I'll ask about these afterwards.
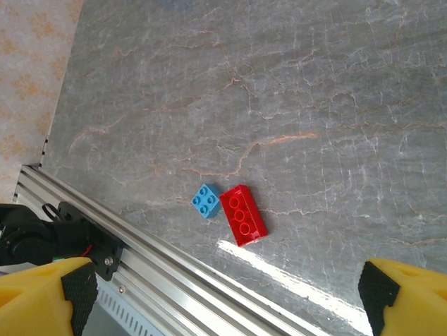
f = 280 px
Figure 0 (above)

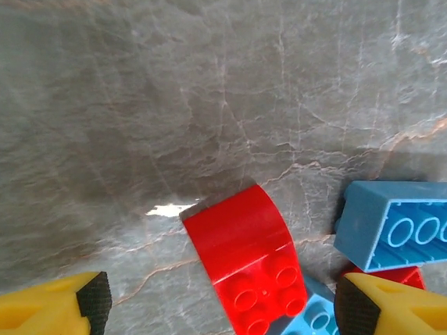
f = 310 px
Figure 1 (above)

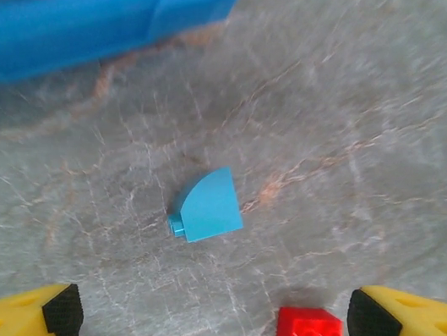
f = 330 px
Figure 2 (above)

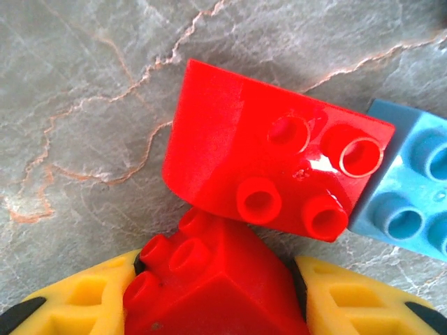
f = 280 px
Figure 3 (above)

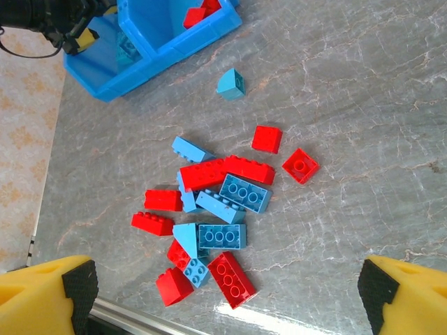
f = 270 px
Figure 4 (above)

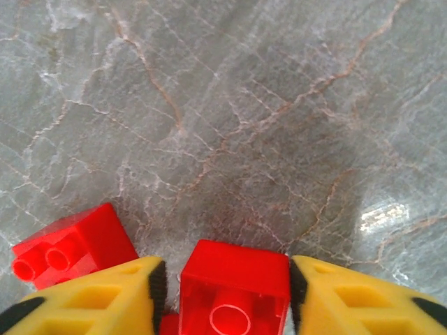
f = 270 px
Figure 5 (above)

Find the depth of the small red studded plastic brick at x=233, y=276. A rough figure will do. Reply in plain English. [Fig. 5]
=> The z-distance from the camera to the small red studded plastic brick at x=233, y=276 is 8 cm.
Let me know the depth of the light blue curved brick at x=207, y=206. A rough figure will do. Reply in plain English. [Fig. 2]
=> The light blue curved brick at x=207, y=206 has a depth from the camera of 16 cm.
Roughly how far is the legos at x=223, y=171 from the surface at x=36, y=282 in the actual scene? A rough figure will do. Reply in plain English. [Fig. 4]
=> The legos at x=223, y=171 and the surface at x=36, y=282 sit about 32 cm from each other.
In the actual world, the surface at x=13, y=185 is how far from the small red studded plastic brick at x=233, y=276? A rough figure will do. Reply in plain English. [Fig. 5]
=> Going straight from the surface at x=13, y=185 to the small red studded plastic brick at x=233, y=276 covers 10 cm.
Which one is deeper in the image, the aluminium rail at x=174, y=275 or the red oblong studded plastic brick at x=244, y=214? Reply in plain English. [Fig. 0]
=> Checking the red oblong studded plastic brick at x=244, y=214 against the aluminium rail at x=174, y=275, the farther from the camera turns out to be the aluminium rail.
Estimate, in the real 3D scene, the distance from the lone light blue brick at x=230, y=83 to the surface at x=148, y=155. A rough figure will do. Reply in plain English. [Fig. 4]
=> Measured in 3D, the distance from the lone light blue brick at x=230, y=83 to the surface at x=148, y=155 is 20 cm.
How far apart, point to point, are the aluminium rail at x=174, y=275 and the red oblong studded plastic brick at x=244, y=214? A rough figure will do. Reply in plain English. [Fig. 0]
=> The aluminium rail at x=174, y=275 and the red oblong studded plastic brick at x=244, y=214 are 15 cm apart.
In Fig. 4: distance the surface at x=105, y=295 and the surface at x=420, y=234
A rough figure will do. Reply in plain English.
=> In the real scene, the surface at x=105, y=295 and the surface at x=420, y=234 are separated by 49 cm, point to point.
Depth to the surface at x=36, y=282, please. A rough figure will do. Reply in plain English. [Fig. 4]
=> The depth at the surface at x=36, y=282 is 7 cm.
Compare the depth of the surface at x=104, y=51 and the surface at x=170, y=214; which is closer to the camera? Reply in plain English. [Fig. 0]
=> Between the surface at x=104, y=51 and the surface at x=170, y=214, the one that comes first in depth is the surface at x=170, y=214.
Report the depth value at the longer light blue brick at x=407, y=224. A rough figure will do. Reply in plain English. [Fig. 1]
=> Relative to the camera, the longer light blue brick at x=407, y=224 sits at a depth of 12 cm.
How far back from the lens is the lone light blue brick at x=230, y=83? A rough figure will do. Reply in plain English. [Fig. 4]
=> The camera is separated from the lone light blue brick at x=230, y=83 by 39 cm.
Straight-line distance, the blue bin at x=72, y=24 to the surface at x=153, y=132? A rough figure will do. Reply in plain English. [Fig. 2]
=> Taking depth into account, the blue bin at x=72, y=24 and the surface at x=153, y=132 are 7 cm apart.
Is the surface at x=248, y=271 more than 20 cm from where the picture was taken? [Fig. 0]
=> Yep.
